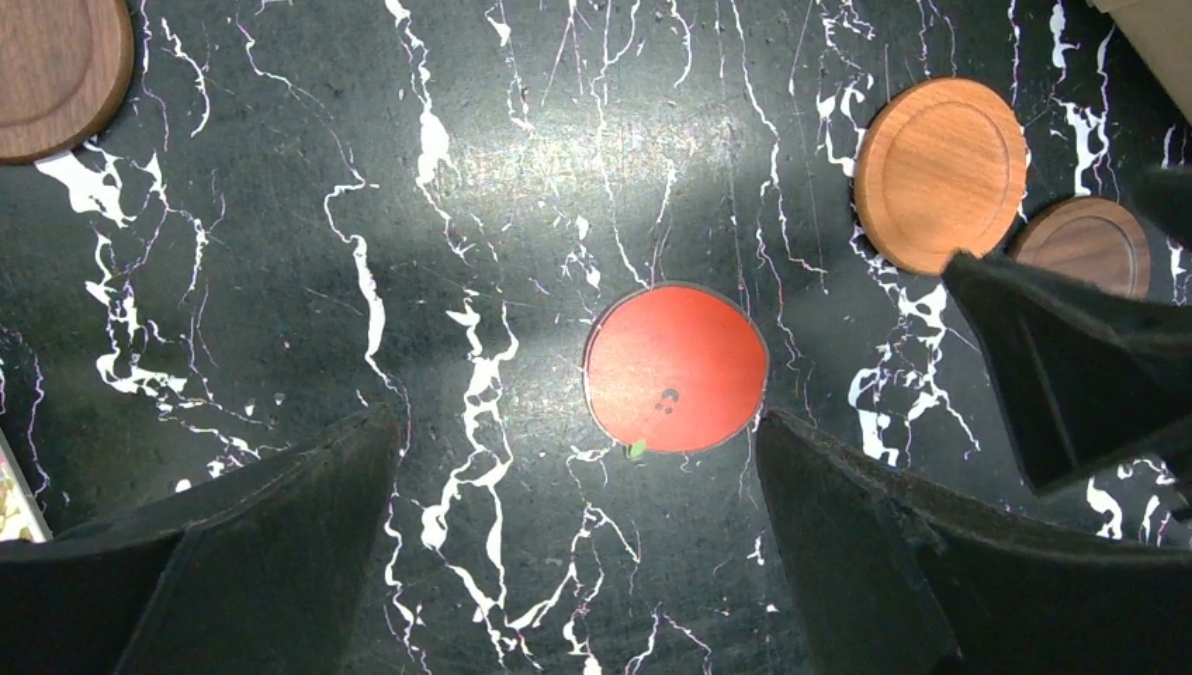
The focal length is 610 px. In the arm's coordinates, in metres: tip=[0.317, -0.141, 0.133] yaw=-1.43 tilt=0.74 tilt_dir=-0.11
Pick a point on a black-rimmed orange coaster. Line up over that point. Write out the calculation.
Black-rimmed orange coaster: at (676, 359)
Where the gripper would land: (519, 341)
Offset right in the image: about 0.071 m
Offset up in the image: about -0.010 m
Image right, in the arm's axes = (cos(yaw), sin(yaw)) = (cos(-1.43), sin(-1.43)) = (0.140, -0.990)
Image up, in the arm's axes = (-sin(yaw), cos(yaw)) = (0.990, 0.140)
Move = offset right * image right + offset up * image up = 0.071 * (0.140, -0.990) + (-0.010) * (0.990, 0.140) = (0.000, -0.072) m
Goal = tip + move = (0.317, -0.141) + (0.000, -0.072) = (0.317, -0.213) m
Distance to move = sqrt(0.000^2 + (-0.072)^2) = 0.072 m
Lined up already (within 0.02 m)? 0.072 >= 0.02, so no
